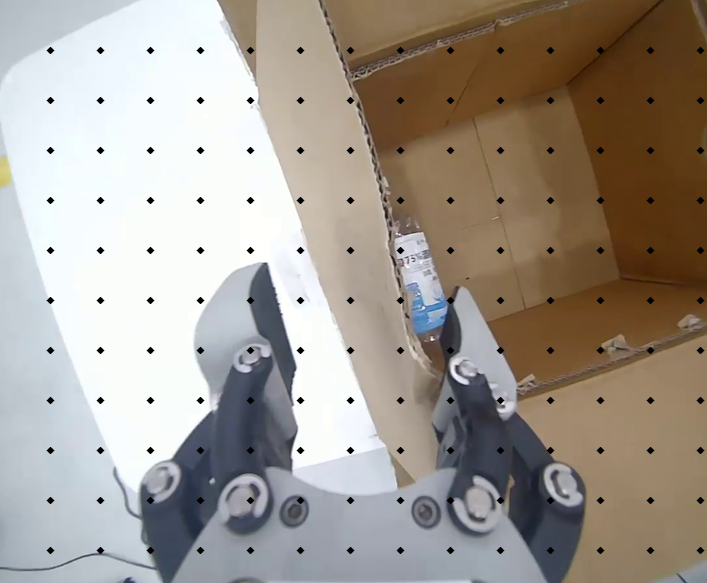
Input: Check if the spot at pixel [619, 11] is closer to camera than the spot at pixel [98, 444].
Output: yep
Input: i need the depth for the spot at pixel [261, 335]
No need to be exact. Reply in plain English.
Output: Estimated at 9 cm.
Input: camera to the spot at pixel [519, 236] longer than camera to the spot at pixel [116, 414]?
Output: nope
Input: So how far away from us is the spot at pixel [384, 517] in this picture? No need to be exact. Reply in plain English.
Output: Somewhere near 5 cm.
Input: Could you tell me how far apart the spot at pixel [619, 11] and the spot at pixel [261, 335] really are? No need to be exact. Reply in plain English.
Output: I get 33 cm.
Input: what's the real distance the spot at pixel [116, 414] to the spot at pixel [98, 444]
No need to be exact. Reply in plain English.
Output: Roughly 100 cm in a straight line.
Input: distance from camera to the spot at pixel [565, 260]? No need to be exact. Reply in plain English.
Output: It's roughly 34 cm from the lens.
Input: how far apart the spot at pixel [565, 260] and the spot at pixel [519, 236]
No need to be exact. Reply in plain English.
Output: Estimated: 6 cm.
